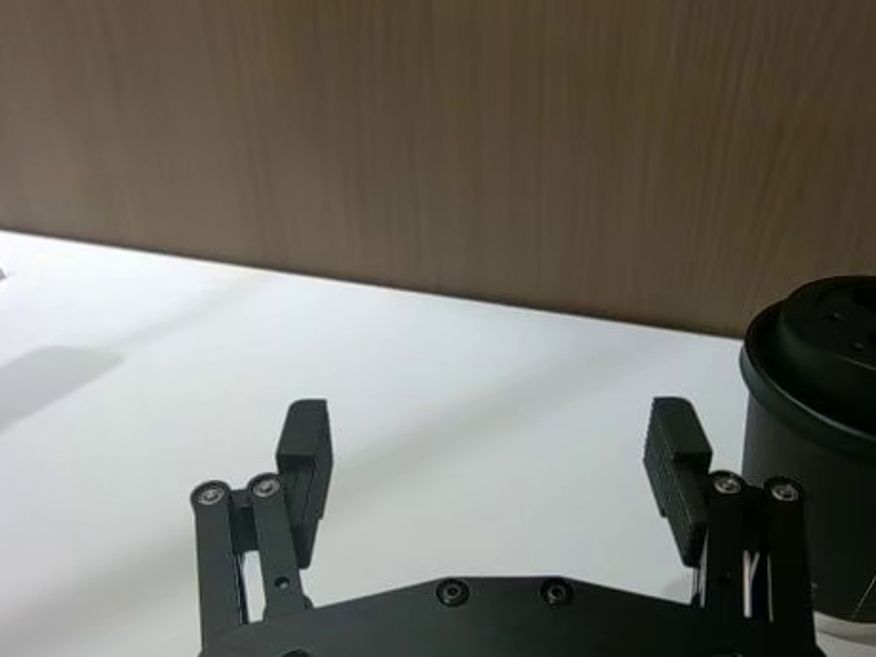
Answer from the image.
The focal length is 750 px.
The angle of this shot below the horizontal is 33°.
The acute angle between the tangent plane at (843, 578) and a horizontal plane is 85°.
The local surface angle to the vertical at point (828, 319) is 89°.
